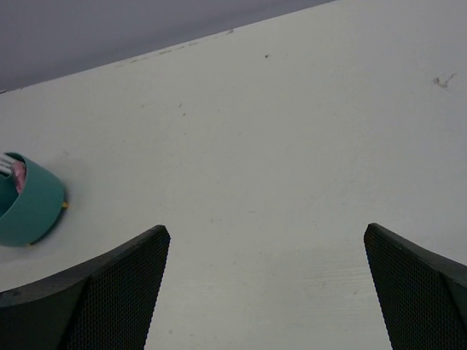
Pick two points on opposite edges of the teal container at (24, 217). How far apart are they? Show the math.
True size ≈ 14.7 cm
Edge pixels: (26, 158), (26, 245)
Size in pixels = 245 − 158 = 87 px
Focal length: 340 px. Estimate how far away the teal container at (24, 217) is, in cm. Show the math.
Depth = focal length × true size / size in pixels = 340 × 14.7 / 87 = 57.4 cm
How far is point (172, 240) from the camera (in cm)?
50.7
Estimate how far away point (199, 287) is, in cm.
46.1
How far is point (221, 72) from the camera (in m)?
0.650
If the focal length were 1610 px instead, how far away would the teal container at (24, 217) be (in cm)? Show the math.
Depth = focal length × true size / size in pixels = 1610 × 14.7 / 87 = 272.0 cm
